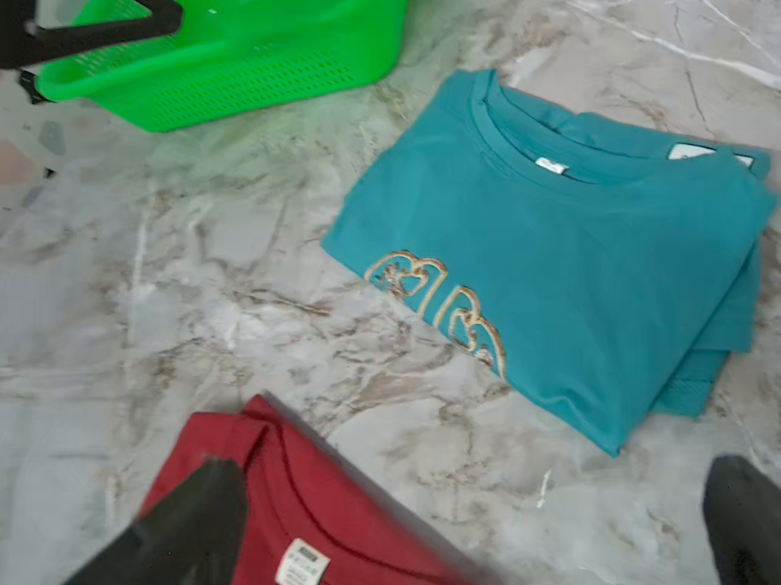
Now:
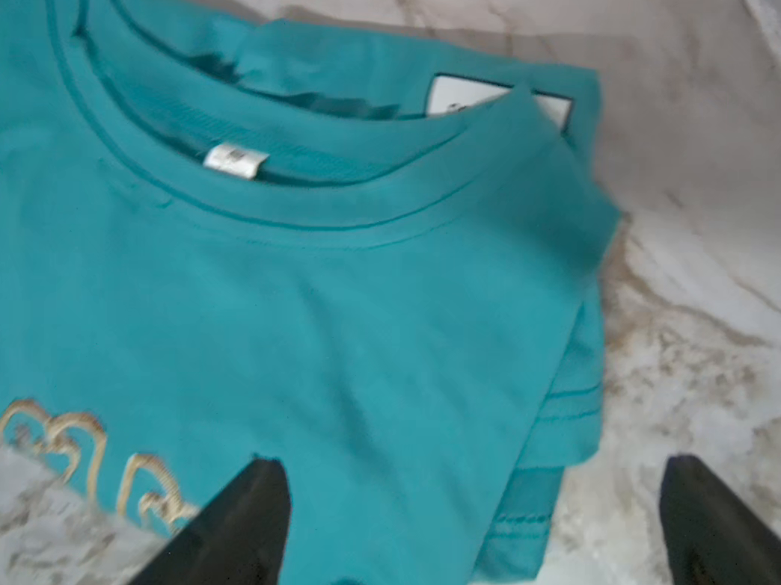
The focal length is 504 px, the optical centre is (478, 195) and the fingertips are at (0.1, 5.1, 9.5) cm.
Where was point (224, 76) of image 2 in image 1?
[554, 130]
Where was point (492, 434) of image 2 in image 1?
[681, 319]
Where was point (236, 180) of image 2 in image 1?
[551, 173]
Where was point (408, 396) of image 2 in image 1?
[631, 287]
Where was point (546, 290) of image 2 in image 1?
[727, 243]
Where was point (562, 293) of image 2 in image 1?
[737, 246]
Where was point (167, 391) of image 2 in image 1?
[488, 260]
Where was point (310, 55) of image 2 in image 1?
[601, 131]
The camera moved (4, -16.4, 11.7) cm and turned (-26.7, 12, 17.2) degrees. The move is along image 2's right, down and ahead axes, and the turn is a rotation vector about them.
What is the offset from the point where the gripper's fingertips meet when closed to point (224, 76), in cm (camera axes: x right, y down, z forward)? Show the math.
In image 1: (554, 130)
Lens distortion: small
Without the rotation = (554, 130) rotated by (26.7, -12, -17.2) degrees = (384, -149)
Parallax in y = -149 - 76 = -225 px
Pixels from centre = -149 - 195 = -344 px
Depth = (focal length * move down - pixels from centre * move ahead) / parallax = (504 * (-16.4) - (-344) * 11.7) / (-225) = (-8265.6 - (-4024.8)) / (-225) = -4240.8 / (-225) = 18.8 cm
Right of the camera: about -9.4 cm
Down from the camera: about -4.2 cm
From the fingertips = (right, down, depth) - fingertips = (-9.4, -4.2, 18.8) - (0.1, 5.1, 9.5) = (-9.5, -9.3, 9.3) cm
Between the fingers? no
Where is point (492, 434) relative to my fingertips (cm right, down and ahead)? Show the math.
In image 1: (681, 319)
Lens distortion: small
Without the rotation = (681, 319) rotated by (26.7, -12, -17.2) degrees = (560, 34)
Parallax in y = 34 - 434 = -400 px
Pixels from centre = 34 - 195 = -161 px
Depth = (focal length * move down - pixels from centre * move ahead) / parallax = (504 * (-16.4) - (-161) * 11.7) / (-400) = (-8265.6 - (-1883.7)) / (-400) = -6381.9 / (-400) = 16.0 cm
Right of the camera: about 0.5 cm
Down from the camera: about 7.1 cm
From the fingertips = (right, down, depth) - fingertips = (0.5, 7.1, 16.0) - (0.1, 5.1, 9.5) = (0.4, 2.0, 6.5) cm
Between the fingers? no
